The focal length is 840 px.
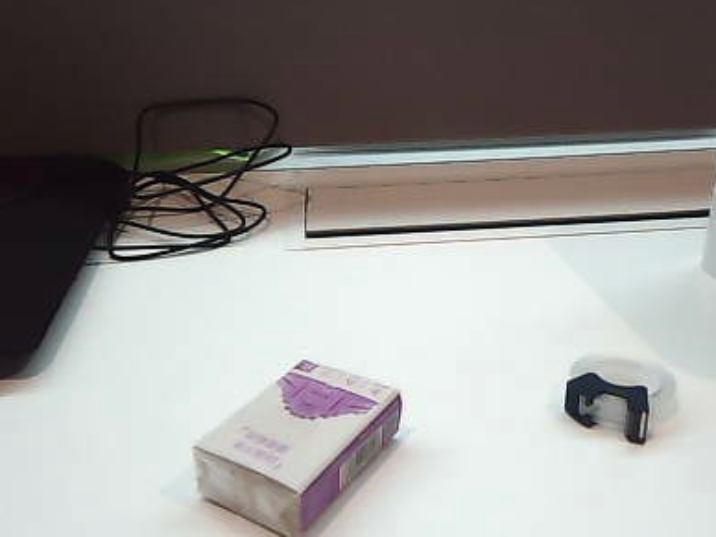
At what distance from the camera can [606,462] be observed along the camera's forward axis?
0.355 m

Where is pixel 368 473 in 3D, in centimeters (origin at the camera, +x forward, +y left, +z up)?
(35.8, -0.4, -8.8)

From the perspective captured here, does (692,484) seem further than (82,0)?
No

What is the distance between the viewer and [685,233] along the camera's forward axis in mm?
556

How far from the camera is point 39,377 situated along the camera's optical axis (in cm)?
43.6

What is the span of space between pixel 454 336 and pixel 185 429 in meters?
0.150

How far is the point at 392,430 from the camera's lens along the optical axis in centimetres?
36.9

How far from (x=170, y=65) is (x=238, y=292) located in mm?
228

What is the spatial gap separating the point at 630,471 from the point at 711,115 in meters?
0.426

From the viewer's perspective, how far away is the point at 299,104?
0.664 m

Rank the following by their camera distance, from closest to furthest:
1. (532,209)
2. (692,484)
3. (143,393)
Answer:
(692,484), (143,393), (532,209)

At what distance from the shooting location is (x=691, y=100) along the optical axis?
66.9 cm

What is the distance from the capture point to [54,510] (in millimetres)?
348

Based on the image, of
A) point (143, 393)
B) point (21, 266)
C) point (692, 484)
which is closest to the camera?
point (692, 484)

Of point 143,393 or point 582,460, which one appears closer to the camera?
point 582,460

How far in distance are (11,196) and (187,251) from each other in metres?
0.137

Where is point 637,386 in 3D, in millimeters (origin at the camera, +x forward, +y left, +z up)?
(371, -126, -53)

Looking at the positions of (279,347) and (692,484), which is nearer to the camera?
(692,484)

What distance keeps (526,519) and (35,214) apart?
0.392 meters

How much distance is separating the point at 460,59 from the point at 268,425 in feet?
1.303

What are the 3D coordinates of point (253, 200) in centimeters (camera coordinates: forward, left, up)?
(64.0, 7.8, 5.2)

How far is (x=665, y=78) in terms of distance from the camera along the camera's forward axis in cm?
65.9

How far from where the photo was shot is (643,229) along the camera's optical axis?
566 mm
